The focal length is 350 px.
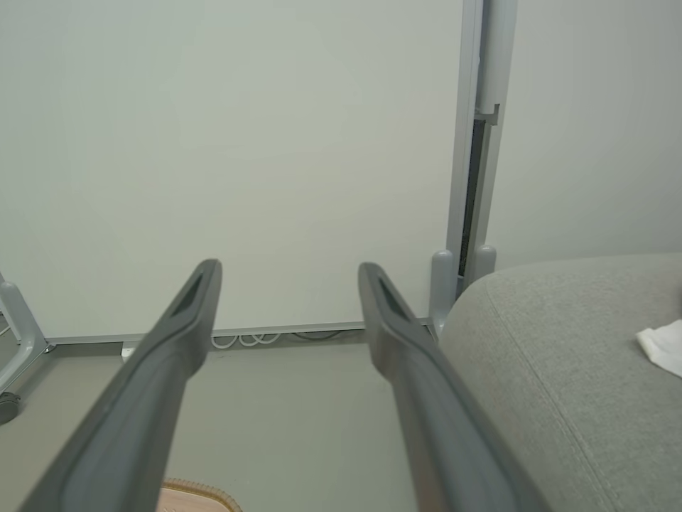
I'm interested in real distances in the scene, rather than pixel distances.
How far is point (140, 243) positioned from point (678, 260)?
0.812 metres

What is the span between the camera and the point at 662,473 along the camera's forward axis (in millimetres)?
215

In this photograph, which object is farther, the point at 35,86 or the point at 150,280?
the point at 150,280

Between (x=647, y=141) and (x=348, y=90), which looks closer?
(x=348, y=90)

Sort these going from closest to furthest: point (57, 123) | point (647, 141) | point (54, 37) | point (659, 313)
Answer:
1. point (659, 313)
2. point (54, 37)
3. point (57, 123)
4. point (647, 141)

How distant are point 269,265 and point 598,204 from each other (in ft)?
2.057

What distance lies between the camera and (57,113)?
529mm

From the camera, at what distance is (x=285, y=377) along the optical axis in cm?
74.2

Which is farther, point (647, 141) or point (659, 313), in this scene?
point (647, 141)

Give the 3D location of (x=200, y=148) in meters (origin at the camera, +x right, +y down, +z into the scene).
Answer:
(-0.244, -0.189, 0.577)

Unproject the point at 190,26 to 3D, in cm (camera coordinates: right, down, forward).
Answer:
(-22.7, -35.1, 49.4)

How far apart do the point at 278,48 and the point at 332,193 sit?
24.9cm

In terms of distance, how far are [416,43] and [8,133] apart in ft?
2.355

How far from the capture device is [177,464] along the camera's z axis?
55.9 cm

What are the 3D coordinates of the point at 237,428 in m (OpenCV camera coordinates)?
(-0.193, 0.323, 0.630)

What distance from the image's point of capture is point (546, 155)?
641 mm

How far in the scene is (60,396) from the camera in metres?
0.688

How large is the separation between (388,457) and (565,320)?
38.8 cm

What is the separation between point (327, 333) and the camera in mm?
871

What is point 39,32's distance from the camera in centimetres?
47.1

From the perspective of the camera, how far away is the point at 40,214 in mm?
606

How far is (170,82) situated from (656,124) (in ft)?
2.661

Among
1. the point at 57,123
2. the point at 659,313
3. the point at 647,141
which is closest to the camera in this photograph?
the point at 659,313
